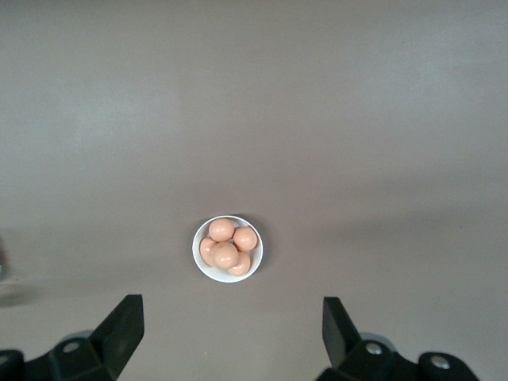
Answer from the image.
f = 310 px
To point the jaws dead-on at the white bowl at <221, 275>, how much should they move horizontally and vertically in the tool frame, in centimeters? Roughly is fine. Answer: Left: 5cm, down: 13cm
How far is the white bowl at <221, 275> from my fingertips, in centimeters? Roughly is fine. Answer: Around 38cm
